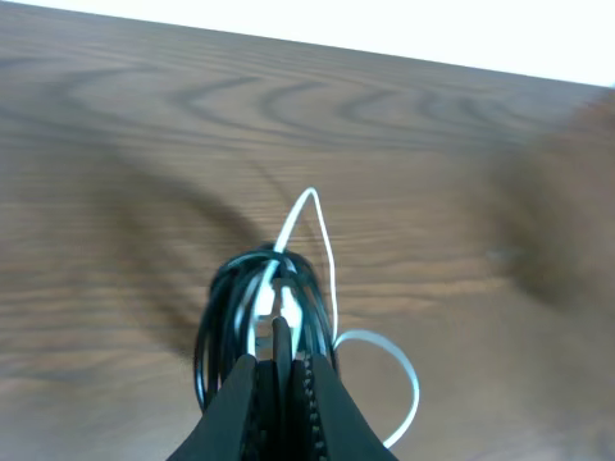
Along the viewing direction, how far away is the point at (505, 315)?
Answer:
about 50 cm
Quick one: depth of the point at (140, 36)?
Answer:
about 42 cm
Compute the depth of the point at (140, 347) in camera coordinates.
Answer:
about 31 cm
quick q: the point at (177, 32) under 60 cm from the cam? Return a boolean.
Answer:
true
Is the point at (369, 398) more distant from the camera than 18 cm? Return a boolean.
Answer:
true
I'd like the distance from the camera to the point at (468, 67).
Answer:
about 67 cm
